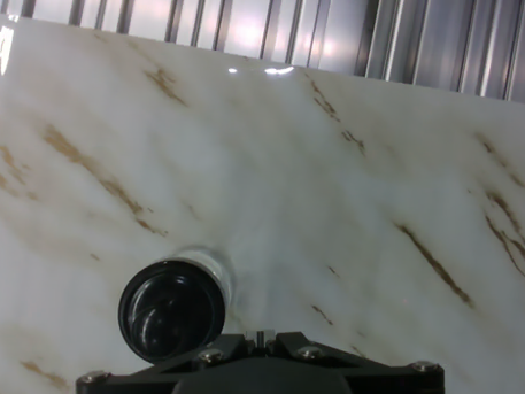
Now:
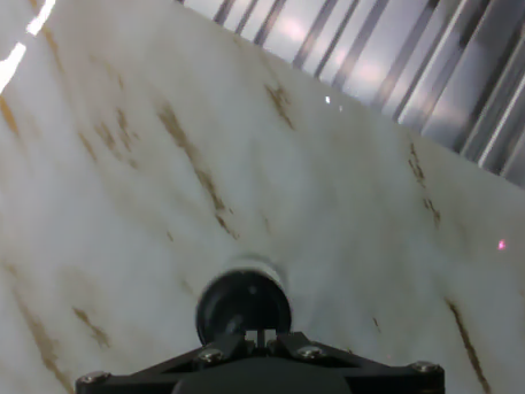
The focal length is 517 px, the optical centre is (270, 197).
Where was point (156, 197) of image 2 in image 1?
[69, 221]
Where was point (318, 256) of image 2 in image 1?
[255, 225]
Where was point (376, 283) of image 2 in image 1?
[321, 232]
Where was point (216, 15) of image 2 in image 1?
[70, 18]
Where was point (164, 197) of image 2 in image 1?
[77, 218]
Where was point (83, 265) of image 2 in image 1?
[16, 317]
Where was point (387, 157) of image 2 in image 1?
[291, 103]
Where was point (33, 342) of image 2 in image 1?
out of view
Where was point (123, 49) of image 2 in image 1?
out of view
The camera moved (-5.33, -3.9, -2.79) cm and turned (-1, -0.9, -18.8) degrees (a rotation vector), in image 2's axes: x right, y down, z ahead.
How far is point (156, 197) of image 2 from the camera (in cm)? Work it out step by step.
Match in image 1: (69, 221)
Lens distortion: small
With the camera's turn undone = (69, 221) rotated by (1, 0.9, 18.8) degrees = (82, 148)
Shift in x = 82 - 156 = -74 px
Pixels from centre = 82 - 270 = -188 px
Depth = (focal length * move right - pixels from centre * move ahead) / shift = (517 * (-5.33) - (-188) * (-2.79)) / (-74) = (-2755.61 - 524.52) / (-74) = -3280.13 / (-74) = 44.3 cm
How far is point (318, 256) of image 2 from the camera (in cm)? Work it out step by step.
Match in image 1: (255, 225)
Lens distortion: small
With the camera's turn undone = (255, 225) rotated by (1, 0.9, 18.8) degrees = (256, 211)
Shift in x = 256 - 318 = -62 px
Pixels from centre = 256 - 270 = -14 px
Depth = (focal length * move right - pixels from centre * move ahead) / shift = (517 * (-5.33) - (-14) * (-2.79)) / (-62) = (-2755.61 - 39.06) / (-62) = -2794.67 / (-62) = 45.1 cm
